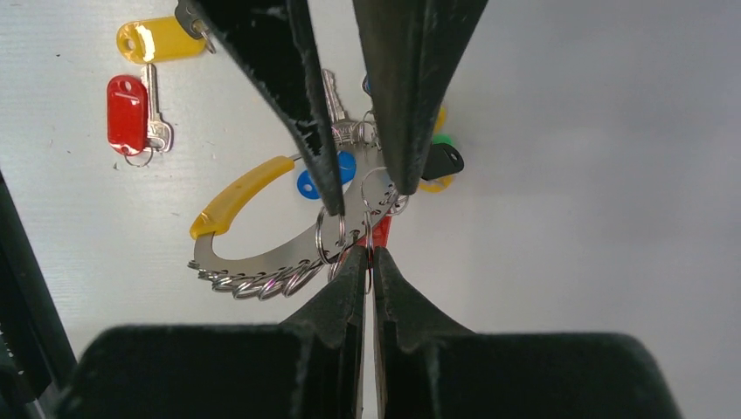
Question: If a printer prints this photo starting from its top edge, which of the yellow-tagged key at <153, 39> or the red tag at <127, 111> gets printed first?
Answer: The yellow-tagged key

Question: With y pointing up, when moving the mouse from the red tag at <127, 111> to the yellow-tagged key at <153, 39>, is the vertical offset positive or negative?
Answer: Positive

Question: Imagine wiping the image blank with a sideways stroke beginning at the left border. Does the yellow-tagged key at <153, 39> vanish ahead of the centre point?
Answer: Yes

